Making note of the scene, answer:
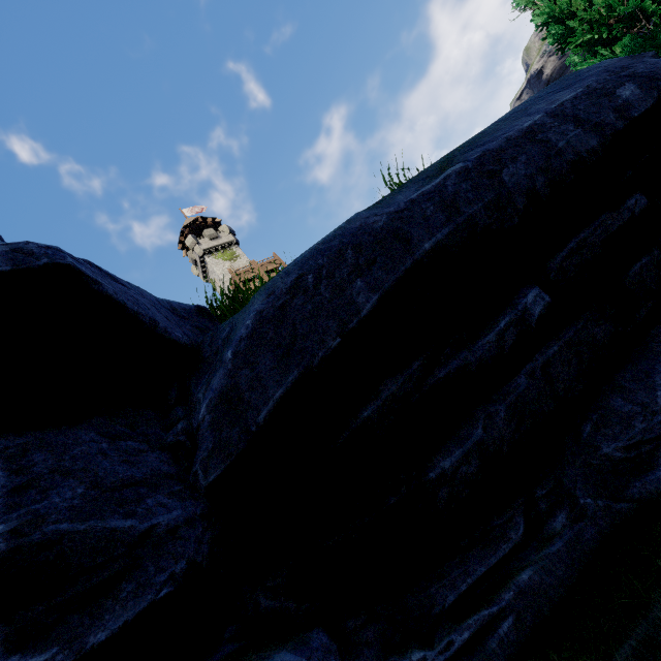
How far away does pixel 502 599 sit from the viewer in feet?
8.08

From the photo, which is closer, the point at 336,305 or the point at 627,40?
the point at 336,305

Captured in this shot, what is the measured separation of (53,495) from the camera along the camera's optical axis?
1.35 metres

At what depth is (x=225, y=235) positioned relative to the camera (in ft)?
155

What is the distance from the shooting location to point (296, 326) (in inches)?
80.2

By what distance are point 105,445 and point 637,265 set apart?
13.3 feet

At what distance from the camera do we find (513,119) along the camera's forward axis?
2.89 metres

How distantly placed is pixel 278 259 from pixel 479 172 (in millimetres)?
41607

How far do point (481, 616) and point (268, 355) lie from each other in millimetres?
2524

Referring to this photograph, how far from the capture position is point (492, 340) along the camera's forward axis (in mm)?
2195

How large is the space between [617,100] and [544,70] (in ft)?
292

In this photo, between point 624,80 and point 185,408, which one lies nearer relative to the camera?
point 185,408

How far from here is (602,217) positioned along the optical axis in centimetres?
254

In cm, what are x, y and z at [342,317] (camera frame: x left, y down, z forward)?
(-7, -8, 199)

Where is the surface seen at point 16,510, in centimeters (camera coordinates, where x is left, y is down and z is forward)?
(119, 68, 125)

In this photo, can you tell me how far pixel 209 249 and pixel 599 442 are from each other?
47958mm

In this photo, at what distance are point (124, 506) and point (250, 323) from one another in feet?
3.82

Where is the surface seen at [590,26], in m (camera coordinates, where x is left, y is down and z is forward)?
(-7.32, -8.57, 9.31)

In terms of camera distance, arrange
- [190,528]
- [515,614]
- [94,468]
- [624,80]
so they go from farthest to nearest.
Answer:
[624,80]
[515,614]
[190,528]
[94,468]

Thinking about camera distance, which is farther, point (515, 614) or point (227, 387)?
point (515, 614)

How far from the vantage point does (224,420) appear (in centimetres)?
201

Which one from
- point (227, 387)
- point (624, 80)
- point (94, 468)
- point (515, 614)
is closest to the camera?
point (94, 468)

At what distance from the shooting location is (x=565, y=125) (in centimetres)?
242
